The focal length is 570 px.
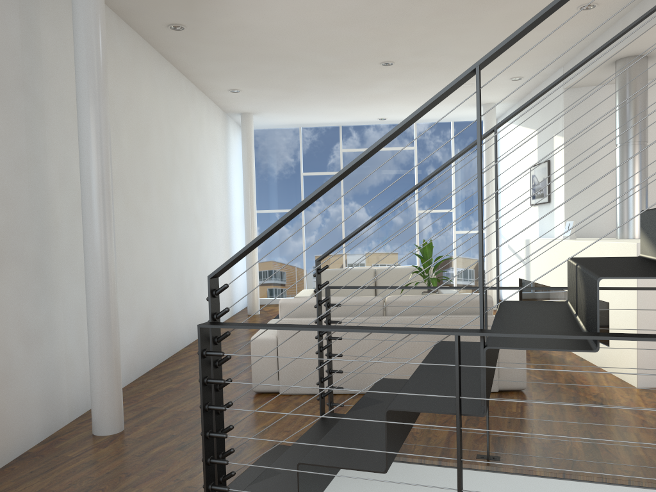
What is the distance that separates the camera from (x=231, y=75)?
202 inches

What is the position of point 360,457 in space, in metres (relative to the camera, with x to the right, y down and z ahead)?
(0.09, 0.54, 1.55)

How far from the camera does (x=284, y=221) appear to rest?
1.52m

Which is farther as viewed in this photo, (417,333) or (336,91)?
(336,91)

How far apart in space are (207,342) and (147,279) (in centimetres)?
271

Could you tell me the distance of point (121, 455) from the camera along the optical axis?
2493 mm

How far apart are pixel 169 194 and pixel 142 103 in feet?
2.62

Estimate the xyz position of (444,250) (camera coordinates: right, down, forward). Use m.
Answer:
(1.58, -0.14, 7.73)

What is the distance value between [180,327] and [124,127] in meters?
1.81

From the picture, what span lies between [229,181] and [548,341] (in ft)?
19.1

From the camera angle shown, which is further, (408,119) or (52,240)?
(52,240)

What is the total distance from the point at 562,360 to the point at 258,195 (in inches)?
192

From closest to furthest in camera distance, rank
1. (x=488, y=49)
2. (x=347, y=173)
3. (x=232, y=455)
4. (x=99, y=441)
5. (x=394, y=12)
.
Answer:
(x=347, y=173) < (x=232, y=455) < (x=99, y=441) < (x=394, y=12) < (x=488, y=49)

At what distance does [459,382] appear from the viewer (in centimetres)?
133

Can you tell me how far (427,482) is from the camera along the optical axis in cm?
235

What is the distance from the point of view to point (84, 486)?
86.0 inches

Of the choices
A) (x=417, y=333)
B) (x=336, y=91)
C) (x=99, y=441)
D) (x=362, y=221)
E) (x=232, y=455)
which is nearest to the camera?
(x=417, y=333)

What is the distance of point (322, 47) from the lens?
4451mm

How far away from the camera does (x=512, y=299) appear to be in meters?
5.87

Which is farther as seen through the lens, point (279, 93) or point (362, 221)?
point (362, 221)

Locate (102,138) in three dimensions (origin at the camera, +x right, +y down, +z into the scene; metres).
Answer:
(-1.08, -0.58, 2.71)

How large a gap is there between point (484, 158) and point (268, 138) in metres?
2.91

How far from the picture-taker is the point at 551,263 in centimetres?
468
